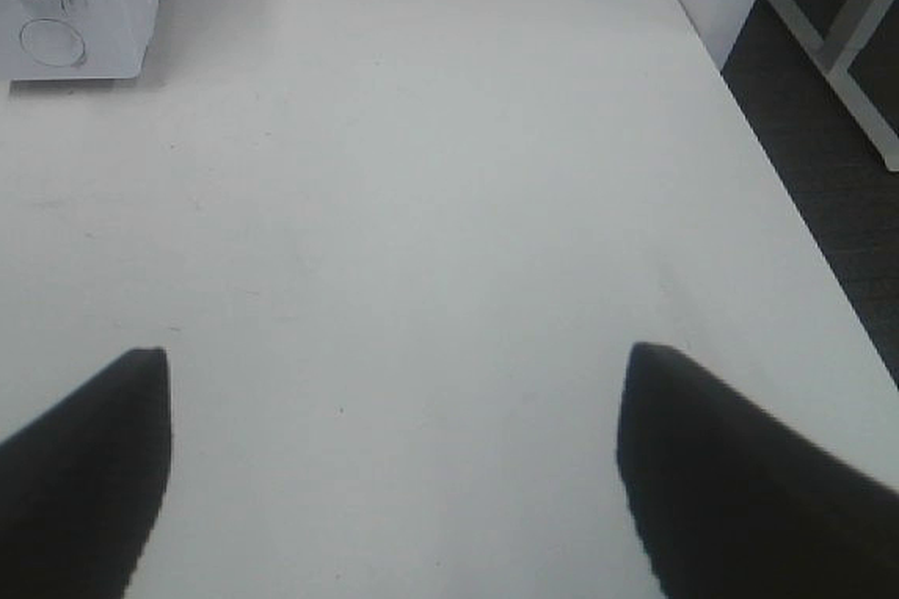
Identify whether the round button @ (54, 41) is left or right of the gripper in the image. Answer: left
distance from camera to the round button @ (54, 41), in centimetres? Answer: 47.3
